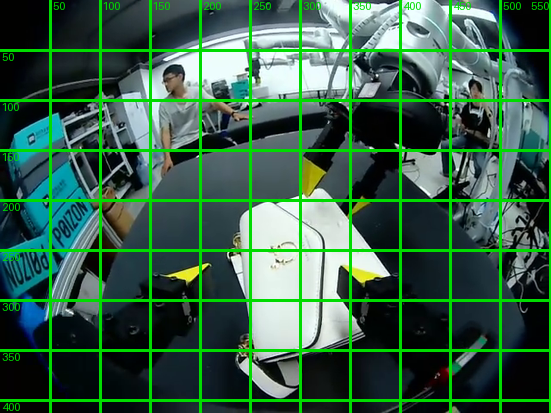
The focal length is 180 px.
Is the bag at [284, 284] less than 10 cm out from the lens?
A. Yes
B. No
B. No
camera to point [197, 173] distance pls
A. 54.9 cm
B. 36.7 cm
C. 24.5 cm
A. 54.9 cm
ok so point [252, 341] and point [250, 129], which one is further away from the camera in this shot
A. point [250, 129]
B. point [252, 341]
A. point [250, 129]
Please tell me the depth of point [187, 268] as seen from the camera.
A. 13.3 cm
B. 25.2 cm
B. 25.2 cm
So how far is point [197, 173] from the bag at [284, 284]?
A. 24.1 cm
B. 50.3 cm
B. 50.3 cm
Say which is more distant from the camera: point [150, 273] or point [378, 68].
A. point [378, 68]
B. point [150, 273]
B. point [150, 273]
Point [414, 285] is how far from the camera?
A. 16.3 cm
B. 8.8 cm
A. 16.3 cm
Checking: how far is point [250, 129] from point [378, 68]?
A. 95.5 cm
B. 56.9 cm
A. 95.5 cm
